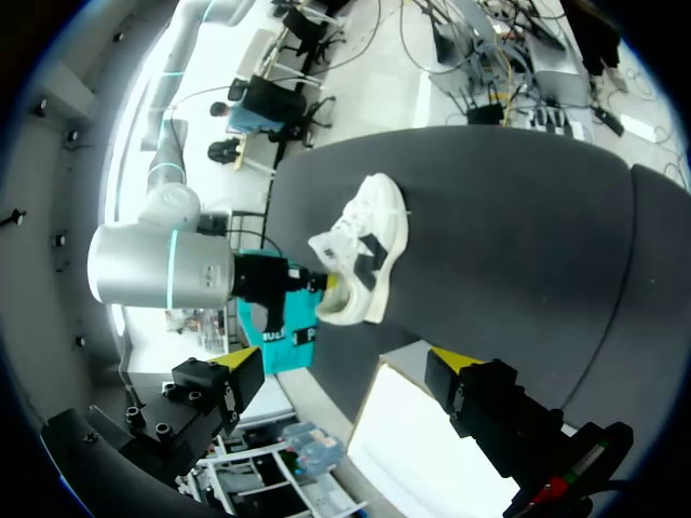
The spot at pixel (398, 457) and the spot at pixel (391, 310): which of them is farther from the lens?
The spot at pixel (391, 310).
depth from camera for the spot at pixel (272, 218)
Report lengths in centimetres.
99.4cm.
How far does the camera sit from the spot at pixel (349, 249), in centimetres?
37.4cm.
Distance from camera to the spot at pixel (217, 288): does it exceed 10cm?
Yes.
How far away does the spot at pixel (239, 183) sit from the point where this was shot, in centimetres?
281.2cm.
